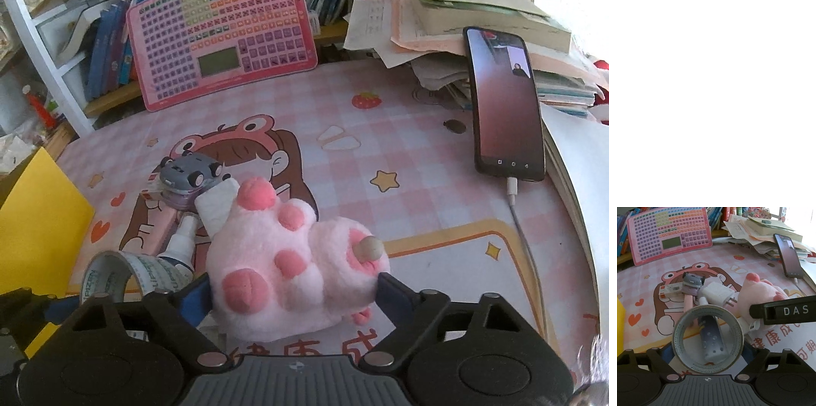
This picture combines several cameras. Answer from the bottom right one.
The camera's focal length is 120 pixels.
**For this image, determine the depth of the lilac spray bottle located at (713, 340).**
The distance between the lens and the lilac spray bottle located at (713, 340) is 157 mm.

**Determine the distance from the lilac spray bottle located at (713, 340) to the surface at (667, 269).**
Between the lilac spray bottle located at (713, 340) and the surface at (667, 269), the distance is 278 mm.

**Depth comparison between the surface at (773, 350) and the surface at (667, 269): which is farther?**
Given the surface at (773, 350) and the surface at (667, 269), the farther one from the lens is the surface at (667, 269).

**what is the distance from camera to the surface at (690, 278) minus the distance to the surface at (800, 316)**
Along the optical axis, the surface at (690, 278) lies beyond the surface at (800, 316) by 141 mm.

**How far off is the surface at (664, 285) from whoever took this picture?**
The camera sees the surface at (664, 285) at a depth of 284 mm.

